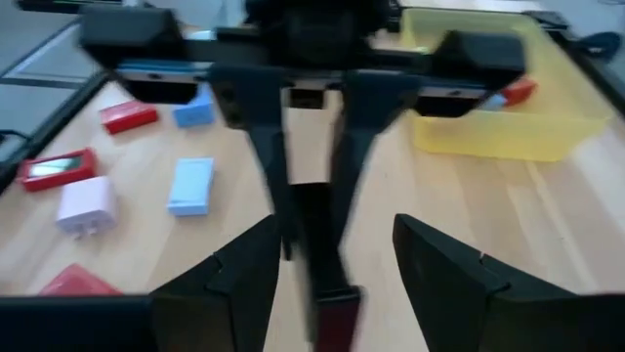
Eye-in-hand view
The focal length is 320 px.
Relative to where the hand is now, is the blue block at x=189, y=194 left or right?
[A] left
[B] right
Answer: A
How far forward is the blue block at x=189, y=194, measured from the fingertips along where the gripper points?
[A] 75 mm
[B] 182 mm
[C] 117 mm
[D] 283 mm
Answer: B
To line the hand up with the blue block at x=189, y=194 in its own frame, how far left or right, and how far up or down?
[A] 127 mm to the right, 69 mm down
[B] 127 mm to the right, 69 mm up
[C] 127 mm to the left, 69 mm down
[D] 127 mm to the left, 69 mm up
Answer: C
